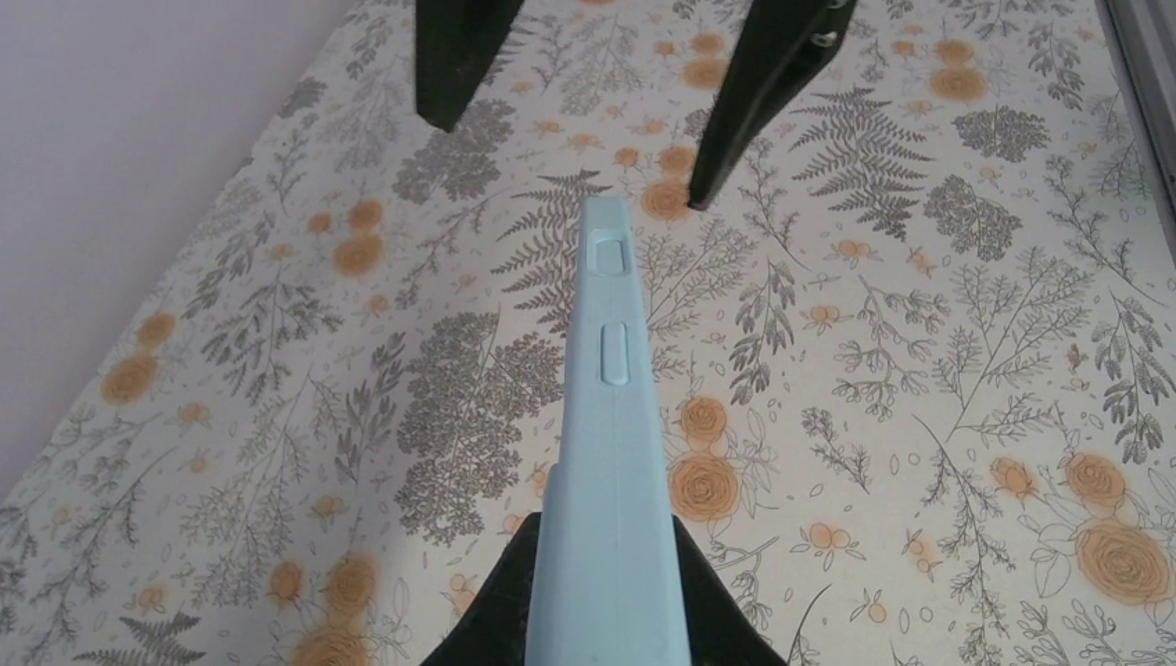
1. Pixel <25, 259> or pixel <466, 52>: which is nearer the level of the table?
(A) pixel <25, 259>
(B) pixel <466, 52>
(A) pixel <25, 259>
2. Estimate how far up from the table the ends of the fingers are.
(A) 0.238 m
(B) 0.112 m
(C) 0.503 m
(A) 0.238 m
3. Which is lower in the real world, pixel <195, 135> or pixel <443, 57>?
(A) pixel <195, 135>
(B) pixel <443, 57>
(A) pixel <195, 135>
